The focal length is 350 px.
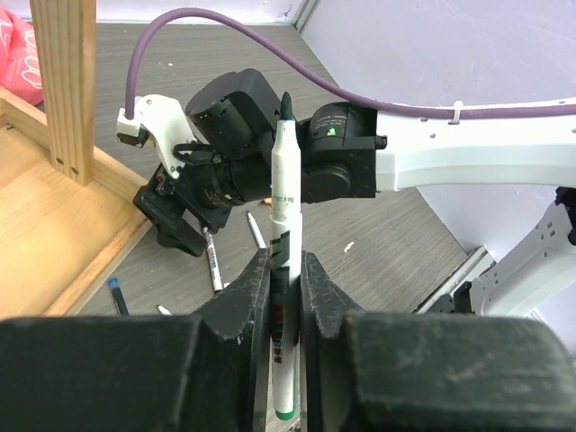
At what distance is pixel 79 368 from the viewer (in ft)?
0.104

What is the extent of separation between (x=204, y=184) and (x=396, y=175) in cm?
18.6

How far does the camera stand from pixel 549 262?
35.0 cm

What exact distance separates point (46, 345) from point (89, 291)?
0.394m

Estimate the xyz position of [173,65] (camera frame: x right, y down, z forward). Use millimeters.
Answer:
(-209, -277, 639)

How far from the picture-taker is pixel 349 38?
0.849 m

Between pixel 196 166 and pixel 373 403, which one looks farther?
pixel 196 166

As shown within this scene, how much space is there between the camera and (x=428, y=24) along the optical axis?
2.345 feet

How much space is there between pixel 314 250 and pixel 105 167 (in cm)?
32.5

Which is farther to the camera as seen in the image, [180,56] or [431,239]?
[431,239]

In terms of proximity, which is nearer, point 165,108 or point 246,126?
point 246,126

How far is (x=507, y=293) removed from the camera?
16.15 inches

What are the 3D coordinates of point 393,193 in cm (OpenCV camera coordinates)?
(22.4, -5.2, 74.9)

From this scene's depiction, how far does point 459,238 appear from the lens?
0.828 m

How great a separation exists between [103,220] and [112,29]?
385 millimetres

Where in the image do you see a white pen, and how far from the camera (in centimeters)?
[285,179], 10.0 centimeters

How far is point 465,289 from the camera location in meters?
0.508

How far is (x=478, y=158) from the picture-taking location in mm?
262
